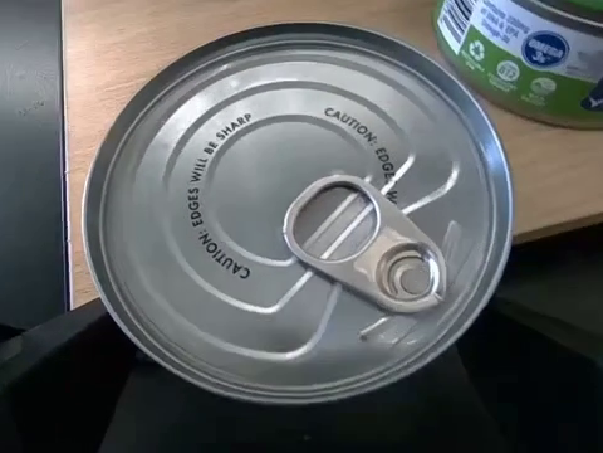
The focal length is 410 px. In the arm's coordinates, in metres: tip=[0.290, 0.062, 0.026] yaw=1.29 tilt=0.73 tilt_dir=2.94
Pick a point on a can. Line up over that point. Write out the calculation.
Can: at (299, 200)
Going straight down, the gripper lands at: (297, 301)
Error right in the picture: about 0.001 m
Error up in the picture: about 0.021 m
Picture right, in the arm's axes = (cos(yaw), sin(yaw)) = (cos(1.29), sin(1.29)) = (0.277, 0.961)
Picture up, in the arm's axes = (-sin(yaw), cos(yaw)) = (-0.961, 0.277)
Move = error right * picture right + error up * picture up = 0.001 * (0.277, 0.961) + 0.021 * (-0.961, 0.277) = (-0.020, 0.007) m
New position = tip + move = (0.290, 0.062) + (-0.020, 0.007) = (0.270, 0.069) m
Distance to move = sqrt((-0.020)^2 + 0.007^2) = 0.021 m
Lined up before moving (within 0.02 m)? 0.021 >= 0.02, so no
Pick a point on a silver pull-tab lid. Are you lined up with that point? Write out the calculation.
Silver pull-tab lid: at (395, 271)
Going straight down, the gripper lands at: (297, 301)
Error right in the picture: about 0.023 m
Error up in the picture: about 0.003 m
Picture right, in the arm's axes = (cos(yaw), sin(yaw)) = (cos(1.29), sin(1.29)) = (0.277, 0.961)
Picture up, in the arm's axes = (-sin(yaw), cos(yaw)) = (-0.961, 0.277)
Move = error right * picture right + error up * picture up = 0.023 * (0.277, 0.961) + 0.003 * (-0.961, 0.277) = (0.003, 0.023) m
New position = tip + move = (0.290, 0.062) + (0.003, 0.023) = (0.293, 0.085) m
Distance to move = sqrt(0.003^2 + 0.023^2) = 0.023 m
Lined up (within 0.02 m)? 0.023 >= 0.02, so no
